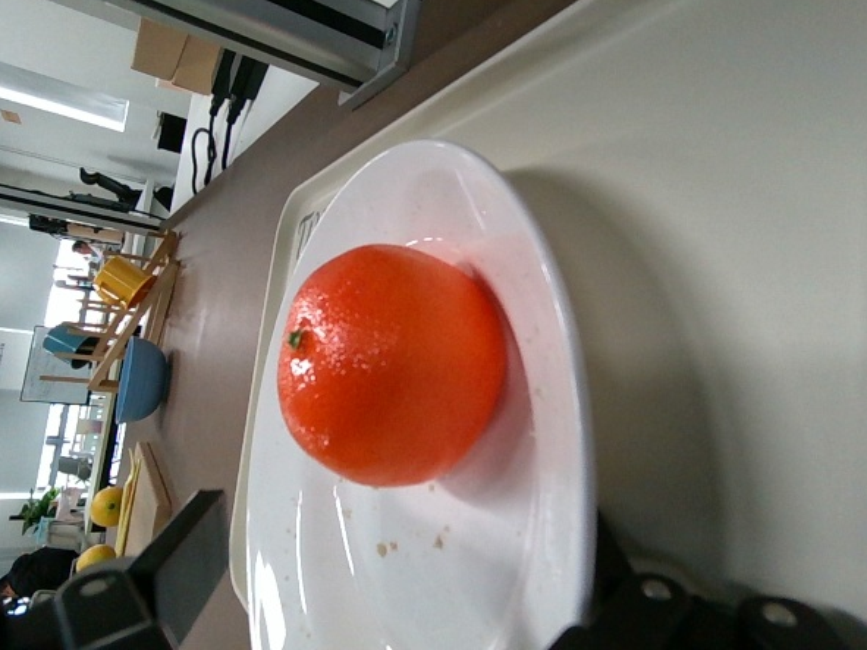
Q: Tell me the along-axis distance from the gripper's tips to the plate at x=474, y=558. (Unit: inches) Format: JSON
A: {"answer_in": 0.3}
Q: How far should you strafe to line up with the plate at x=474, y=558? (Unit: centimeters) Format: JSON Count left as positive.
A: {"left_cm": -2.2}
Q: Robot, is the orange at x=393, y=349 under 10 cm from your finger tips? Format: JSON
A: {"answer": true}
